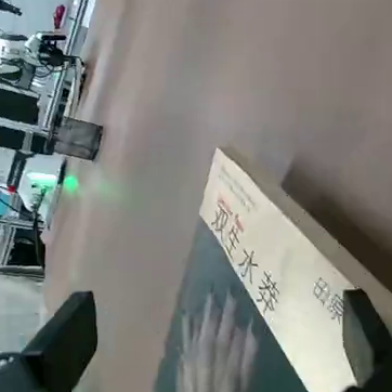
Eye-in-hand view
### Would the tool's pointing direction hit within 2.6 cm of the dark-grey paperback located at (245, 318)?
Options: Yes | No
No

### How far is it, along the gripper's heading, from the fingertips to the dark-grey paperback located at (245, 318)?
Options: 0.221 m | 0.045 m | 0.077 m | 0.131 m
0.077 m

